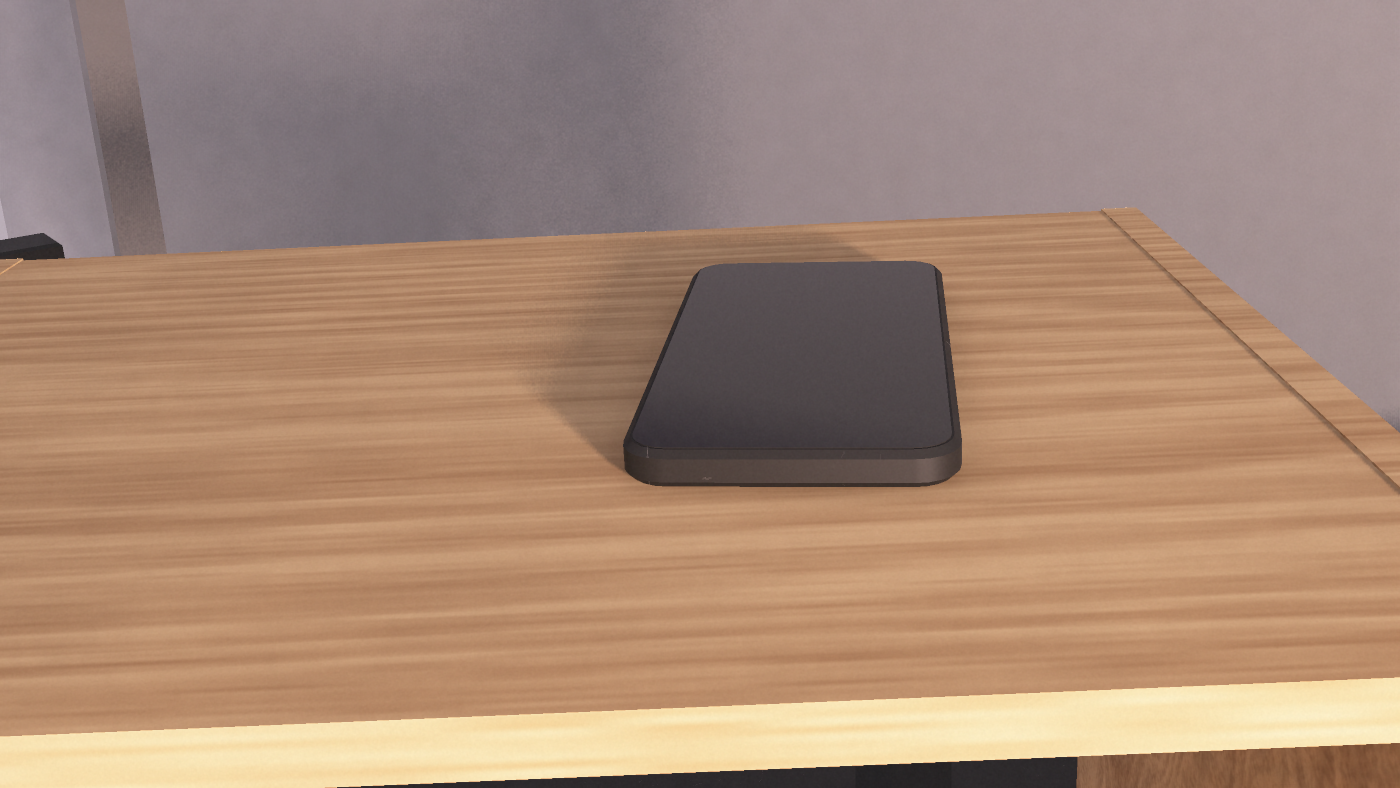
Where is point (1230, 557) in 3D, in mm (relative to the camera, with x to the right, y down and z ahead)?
(92, 28, 269)

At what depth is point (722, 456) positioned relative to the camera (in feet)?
1.000

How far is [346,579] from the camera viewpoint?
0.277 metres

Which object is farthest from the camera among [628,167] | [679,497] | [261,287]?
[628,167]

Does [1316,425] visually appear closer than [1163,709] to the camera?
No

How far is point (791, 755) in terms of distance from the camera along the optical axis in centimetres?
23.4

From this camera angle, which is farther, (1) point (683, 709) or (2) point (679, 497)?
(2) point (679, 497)

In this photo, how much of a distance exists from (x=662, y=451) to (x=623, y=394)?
0.187 feet

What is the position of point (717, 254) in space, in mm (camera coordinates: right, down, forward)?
(5, -43, 477)

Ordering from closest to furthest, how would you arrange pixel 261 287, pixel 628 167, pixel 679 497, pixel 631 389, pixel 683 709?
pixel 683 709
pixel 679 497
pixel 631 389
pixel 261 287
pixel 628 167

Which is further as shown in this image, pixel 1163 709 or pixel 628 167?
pixel 628 167

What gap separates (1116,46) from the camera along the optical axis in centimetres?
273.6

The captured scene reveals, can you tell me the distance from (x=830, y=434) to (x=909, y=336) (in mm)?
65

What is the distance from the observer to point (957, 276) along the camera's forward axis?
442 mm

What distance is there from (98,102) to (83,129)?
265.0 centimetres

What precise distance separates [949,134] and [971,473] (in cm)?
273.7

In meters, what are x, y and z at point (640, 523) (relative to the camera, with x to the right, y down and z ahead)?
(-0.011, 0.024, 0.294)

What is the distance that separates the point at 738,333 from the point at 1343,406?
0.447ft

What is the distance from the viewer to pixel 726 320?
1.262 ft

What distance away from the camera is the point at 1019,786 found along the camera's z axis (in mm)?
2460

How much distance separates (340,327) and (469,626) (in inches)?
7.23

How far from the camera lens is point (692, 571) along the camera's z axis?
0.898 ft

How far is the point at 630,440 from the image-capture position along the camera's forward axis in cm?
31.3
